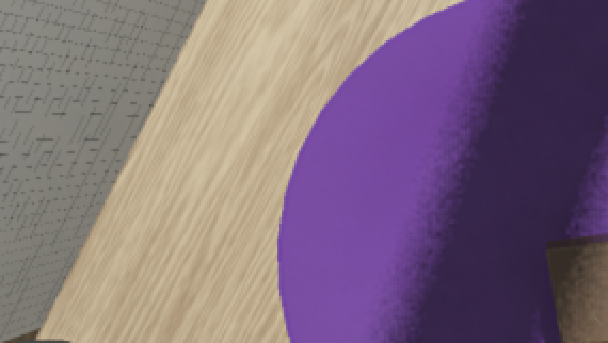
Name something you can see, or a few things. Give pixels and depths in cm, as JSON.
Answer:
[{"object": "plate", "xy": [517, 171], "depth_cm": 46.5}, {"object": "block", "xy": [592, 290], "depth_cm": 42.4}]

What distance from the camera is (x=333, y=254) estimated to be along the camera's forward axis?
1.579ft

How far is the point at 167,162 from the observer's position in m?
0.517

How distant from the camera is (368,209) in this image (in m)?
0.481

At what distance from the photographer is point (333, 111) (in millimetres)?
470
